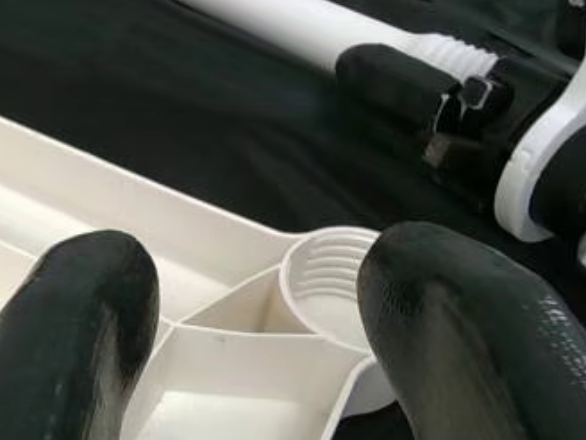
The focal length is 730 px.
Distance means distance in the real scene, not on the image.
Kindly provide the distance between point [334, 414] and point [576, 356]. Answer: Approximately 5.9 inches
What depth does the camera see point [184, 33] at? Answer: Approximately 16.1 inches
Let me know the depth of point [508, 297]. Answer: Approximately 2.9 inches
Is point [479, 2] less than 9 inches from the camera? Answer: No
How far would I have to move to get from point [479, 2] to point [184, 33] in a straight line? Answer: Approximately 9.2 inches
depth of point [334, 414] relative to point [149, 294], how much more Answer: Approximately 4.8 inches
